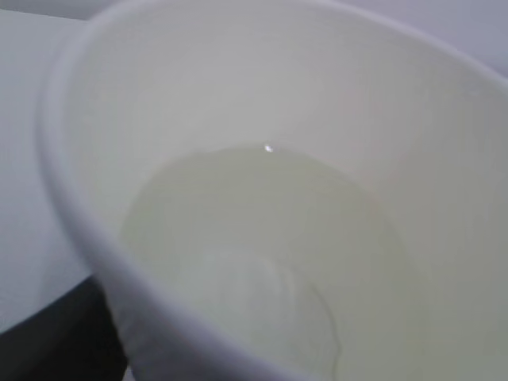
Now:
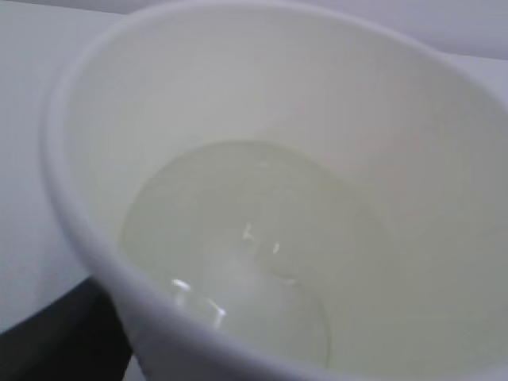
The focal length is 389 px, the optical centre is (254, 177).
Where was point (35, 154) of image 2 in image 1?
[50, 176]
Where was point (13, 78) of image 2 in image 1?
[32, 93]
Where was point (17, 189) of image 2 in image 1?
[29, 214]
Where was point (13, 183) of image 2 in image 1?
[26, 208]
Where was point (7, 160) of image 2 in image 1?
[20, 182]
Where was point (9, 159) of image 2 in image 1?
[22, 181]
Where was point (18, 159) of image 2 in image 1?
[32, 180]
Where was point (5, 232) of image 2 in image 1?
[13, 262]
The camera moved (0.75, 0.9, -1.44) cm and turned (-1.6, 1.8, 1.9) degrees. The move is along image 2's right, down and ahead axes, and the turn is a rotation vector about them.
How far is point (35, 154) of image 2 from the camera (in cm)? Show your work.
Same point in image 1: (50, 176)
Lens distortion: small
Without the rotation = (50, 176) rotated by (1.6, -1.8, -1.9) degrees = (34, 172)
Parallax in y = 172 - 154 = 18 px
Pixels from centre = 172 - 177 = -5 px
Depth = (focal length × move down - pixels from centre × move ahead) / parallax = (389 × 0.9 - (-5) × (-1.44)) / 18 = (350.1 - 7.2) / 18 = 342.9 / 18 = 19.0 cm
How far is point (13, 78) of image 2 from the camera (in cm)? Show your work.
Same point in image 1: (32, 93)
Lens distortion: small
Without the rotation = (32, 93) rotated by (1.6, -1.8, -1.9) degrees = (11, 88)
Parallax in y = 88 - 78 = 10 px
Pixels from centre = 88 - 177 = -89 px
Depth = (focal length × move down - pixels from centre × move ahead) / parallax = (389 × 0.9 - (-89) × (-1.44)) / 10 = (350.1 - 128.16) / 10 = 221.94 / 10 = 22.2 cm
